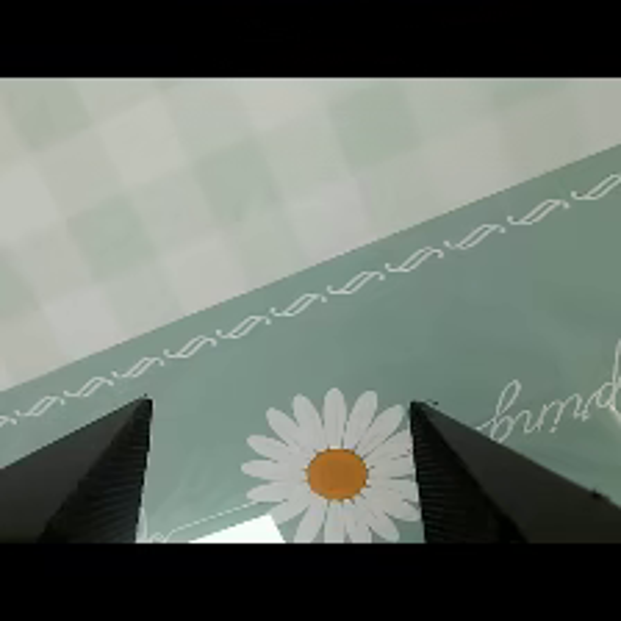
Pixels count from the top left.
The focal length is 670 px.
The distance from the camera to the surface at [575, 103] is 34 cm.
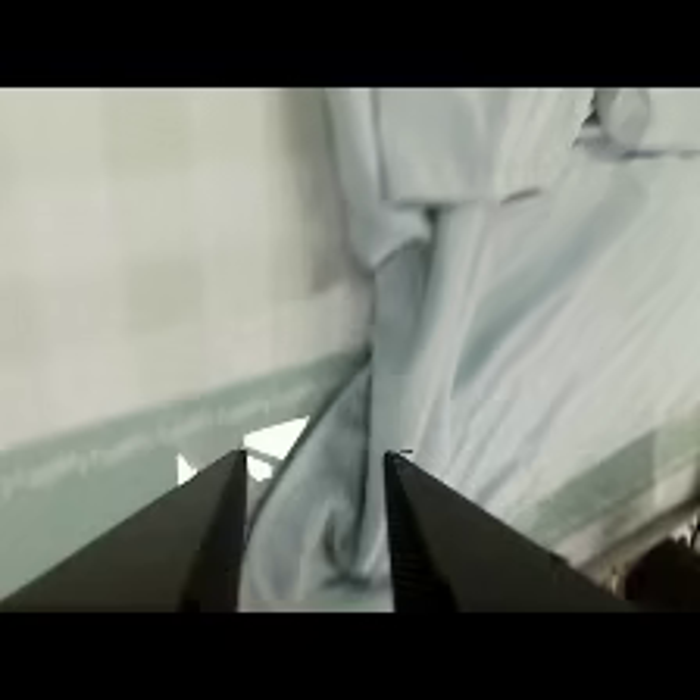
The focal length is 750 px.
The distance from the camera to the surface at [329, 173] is 38 cm.
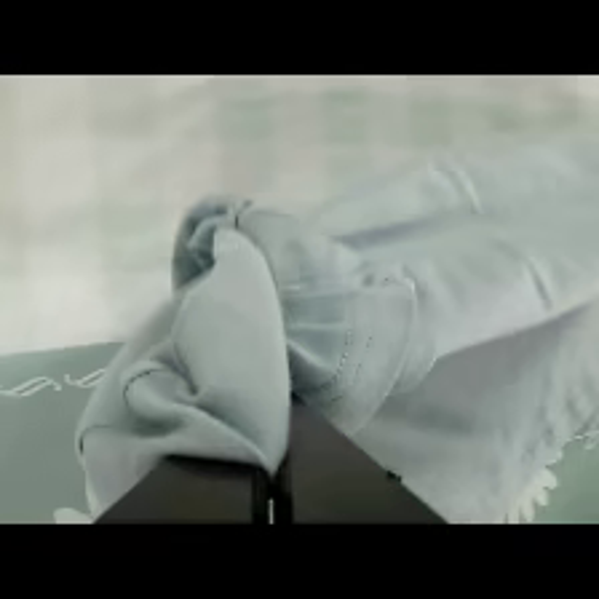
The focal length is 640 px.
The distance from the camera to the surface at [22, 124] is 34 cm.
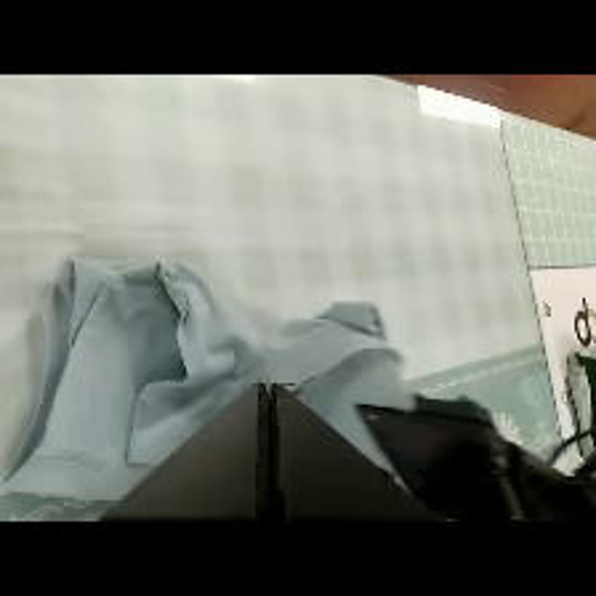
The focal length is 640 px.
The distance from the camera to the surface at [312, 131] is 66 cm.
